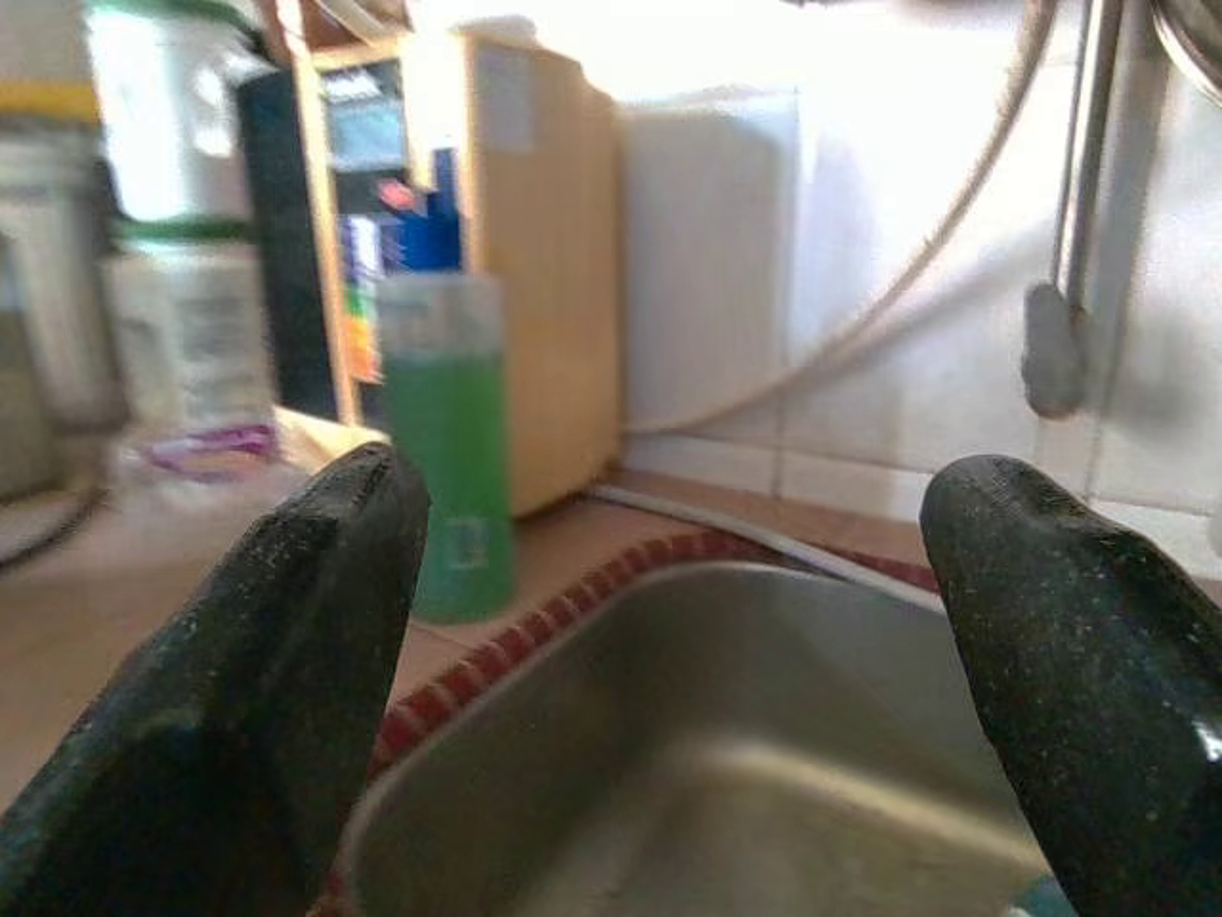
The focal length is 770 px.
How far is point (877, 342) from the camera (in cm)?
47.7
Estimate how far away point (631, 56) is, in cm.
51.9
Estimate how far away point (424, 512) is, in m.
0.10
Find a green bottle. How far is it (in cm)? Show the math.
Position in the image: (440, 319)
Edges: (434, 274), (470, 620)
Span in the image = sqrt((470 - 434)^2 + (620 - 274)^2) = 348 px
True span ≈ 16.6 cm
Depth = focal length * true span / span in the image = 770 * 16.6 / 348 = 36.7 cm
